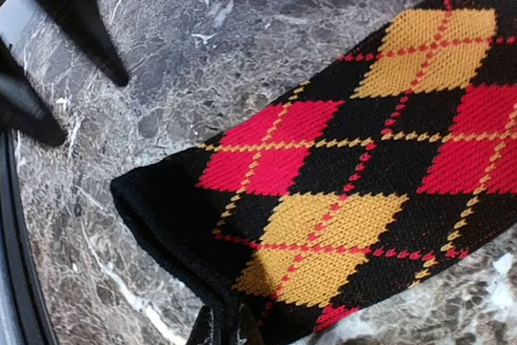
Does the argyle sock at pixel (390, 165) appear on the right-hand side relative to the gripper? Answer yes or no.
Yes
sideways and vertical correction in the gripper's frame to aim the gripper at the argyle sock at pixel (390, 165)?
Right by 4.5 centimeters / up by 4.9 centimeters
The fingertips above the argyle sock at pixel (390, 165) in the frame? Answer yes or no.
No
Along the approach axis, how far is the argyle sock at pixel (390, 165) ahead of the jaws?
About 1.1 centimeters
